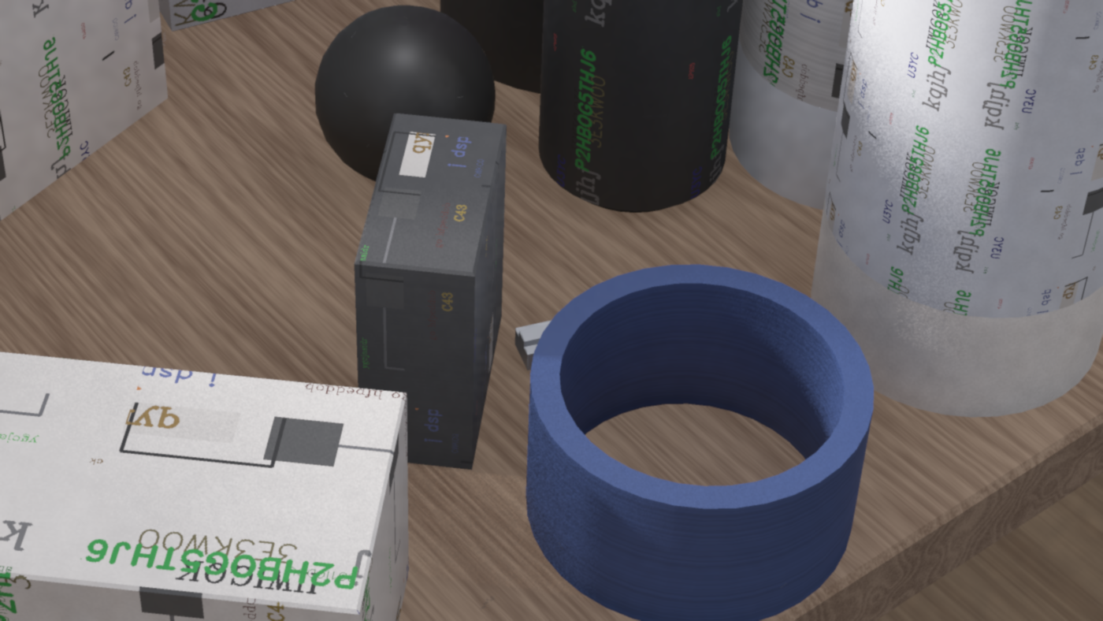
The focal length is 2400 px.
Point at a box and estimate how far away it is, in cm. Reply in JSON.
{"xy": [434, 280], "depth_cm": 62.8}
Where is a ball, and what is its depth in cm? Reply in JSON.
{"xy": [398, 79], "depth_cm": 72.5}
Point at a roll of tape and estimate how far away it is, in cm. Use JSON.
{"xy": [708, 362], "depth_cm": 68.6}
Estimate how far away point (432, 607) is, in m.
0.64
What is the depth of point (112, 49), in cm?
75.6
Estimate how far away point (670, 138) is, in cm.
73.3
